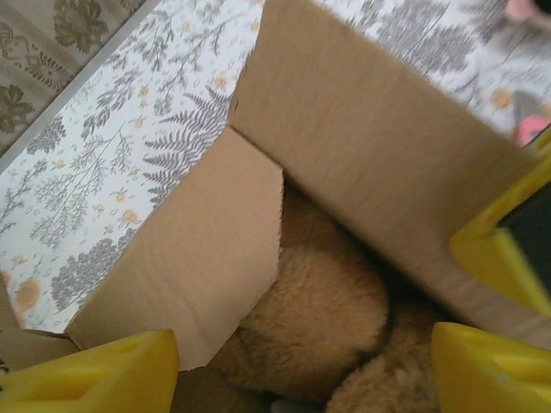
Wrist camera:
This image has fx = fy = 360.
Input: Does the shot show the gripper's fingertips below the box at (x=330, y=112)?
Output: yes
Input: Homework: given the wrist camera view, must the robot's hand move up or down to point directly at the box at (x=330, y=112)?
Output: up
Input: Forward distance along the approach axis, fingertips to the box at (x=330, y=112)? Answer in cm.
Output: roughly 7.8 centimeters
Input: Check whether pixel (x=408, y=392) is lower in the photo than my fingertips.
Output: yes
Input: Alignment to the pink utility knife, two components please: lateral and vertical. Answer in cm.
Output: 22.6 centimeters right and 0.3 centimeters up
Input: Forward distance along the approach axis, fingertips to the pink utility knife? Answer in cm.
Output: roughly 28.2 centimeters
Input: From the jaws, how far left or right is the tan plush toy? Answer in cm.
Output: 2.3 centimeters right
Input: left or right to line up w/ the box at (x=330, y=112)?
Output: right
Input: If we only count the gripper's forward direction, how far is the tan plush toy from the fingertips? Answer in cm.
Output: roughly 8.8 centimeters
